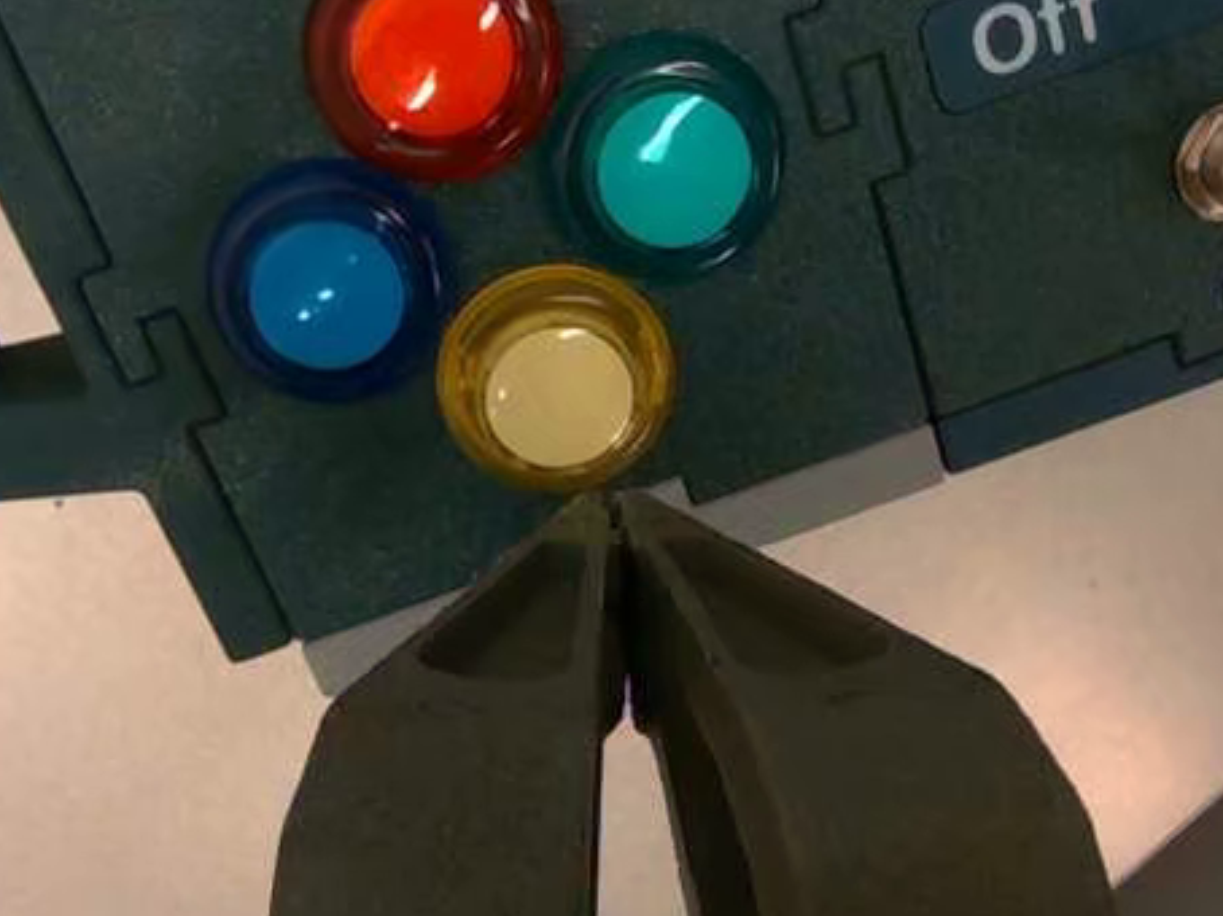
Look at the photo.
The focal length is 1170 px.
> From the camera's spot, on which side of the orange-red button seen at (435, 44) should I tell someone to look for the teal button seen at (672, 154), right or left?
right
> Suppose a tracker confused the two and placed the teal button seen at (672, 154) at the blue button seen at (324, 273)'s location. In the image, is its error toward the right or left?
left
